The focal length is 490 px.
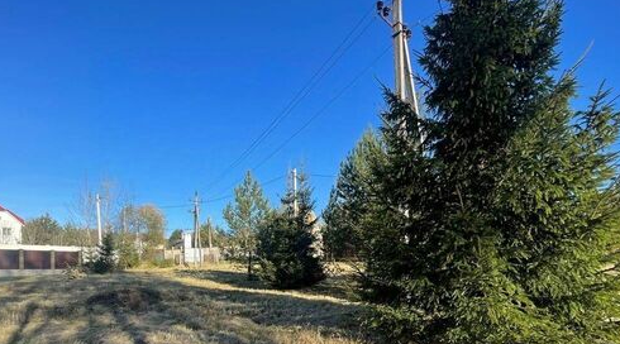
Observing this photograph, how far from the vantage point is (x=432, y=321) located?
5.83 m

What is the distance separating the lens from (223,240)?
108 ft

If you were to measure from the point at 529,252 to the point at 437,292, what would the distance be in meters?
1.15

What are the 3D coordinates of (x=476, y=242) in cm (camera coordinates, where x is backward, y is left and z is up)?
(-550, -189, -80)

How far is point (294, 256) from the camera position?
16932 mm

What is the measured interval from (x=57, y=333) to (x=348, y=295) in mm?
4906

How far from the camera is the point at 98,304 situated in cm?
1128

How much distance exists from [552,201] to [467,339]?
1.85 m

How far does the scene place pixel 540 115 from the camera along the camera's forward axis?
573 centimetres

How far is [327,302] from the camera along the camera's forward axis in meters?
11.7

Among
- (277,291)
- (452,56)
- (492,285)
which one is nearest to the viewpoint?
(492,285)

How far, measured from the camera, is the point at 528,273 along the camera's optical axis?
5.53 metres

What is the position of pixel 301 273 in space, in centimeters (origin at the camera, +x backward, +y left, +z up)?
(-1675, 28, -354)

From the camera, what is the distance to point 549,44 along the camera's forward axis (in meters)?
6.08

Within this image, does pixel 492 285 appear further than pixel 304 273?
No

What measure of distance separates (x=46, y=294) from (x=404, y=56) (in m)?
12.1

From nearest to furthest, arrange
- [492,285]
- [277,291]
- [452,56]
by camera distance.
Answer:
[492,285], [452,56], [277,291]

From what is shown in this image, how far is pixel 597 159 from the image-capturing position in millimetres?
5571

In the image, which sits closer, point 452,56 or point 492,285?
point 492,285

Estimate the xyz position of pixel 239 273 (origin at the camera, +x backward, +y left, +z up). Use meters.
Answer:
(-25.93, 3.77, -5.48)

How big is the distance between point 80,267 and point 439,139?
29443 mm

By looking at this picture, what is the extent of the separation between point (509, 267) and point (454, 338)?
3.30 ft
